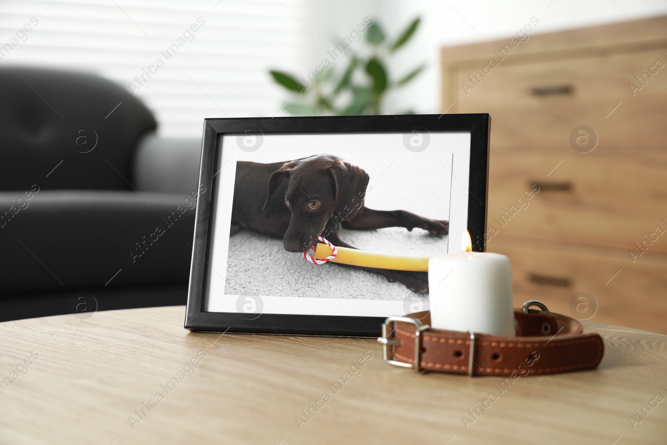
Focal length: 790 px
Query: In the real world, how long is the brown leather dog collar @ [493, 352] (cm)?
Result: 13.7 centimeters
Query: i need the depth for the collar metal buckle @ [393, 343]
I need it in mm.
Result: 492 millimeters
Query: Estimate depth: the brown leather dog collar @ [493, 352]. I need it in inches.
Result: 18.6 inches
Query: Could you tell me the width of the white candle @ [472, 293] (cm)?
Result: 5.7 centimeters
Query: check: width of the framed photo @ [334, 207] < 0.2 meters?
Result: no
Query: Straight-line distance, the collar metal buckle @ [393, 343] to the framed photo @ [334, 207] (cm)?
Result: 14.2 centimeters
